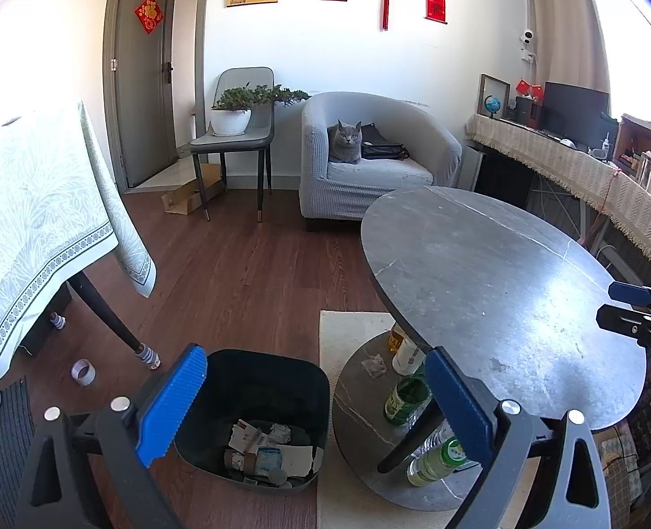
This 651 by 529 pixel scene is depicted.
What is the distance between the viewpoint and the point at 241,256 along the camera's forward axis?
113.9 cm

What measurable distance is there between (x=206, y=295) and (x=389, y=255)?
2.742 feet

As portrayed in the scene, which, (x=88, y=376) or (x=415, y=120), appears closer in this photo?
(x=88, y=376)

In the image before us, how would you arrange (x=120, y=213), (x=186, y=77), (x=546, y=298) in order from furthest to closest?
(x=186, y=77) → (x=120, y=213) → (x=546, y=298)

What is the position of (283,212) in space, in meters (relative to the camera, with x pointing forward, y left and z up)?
(1.500, 0.232, 0.289)

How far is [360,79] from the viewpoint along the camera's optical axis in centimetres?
137.4

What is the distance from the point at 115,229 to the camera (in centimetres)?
40.8

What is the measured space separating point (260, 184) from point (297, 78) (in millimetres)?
730

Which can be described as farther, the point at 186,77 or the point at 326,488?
the point at 186,77

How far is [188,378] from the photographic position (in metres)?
0.089

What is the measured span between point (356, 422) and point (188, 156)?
2.970 m

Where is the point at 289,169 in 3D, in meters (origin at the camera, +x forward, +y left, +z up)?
(1.686, 0.229, 0.608)

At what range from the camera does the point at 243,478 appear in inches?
17.37

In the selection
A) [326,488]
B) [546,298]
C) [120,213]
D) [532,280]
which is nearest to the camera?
[546,298]

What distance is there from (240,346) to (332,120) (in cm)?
114.0

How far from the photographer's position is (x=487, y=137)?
134.5cm

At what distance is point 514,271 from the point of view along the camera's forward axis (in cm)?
27.4

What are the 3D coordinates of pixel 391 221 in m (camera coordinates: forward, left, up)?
(0.341, -0.084, 0.055)

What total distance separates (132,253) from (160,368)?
0.409 metres

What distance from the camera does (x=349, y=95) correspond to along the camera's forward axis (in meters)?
1.363

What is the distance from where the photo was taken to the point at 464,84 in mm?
1332

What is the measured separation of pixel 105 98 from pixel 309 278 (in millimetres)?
2068

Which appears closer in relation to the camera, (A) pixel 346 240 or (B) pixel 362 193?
(B) pixel 362 193
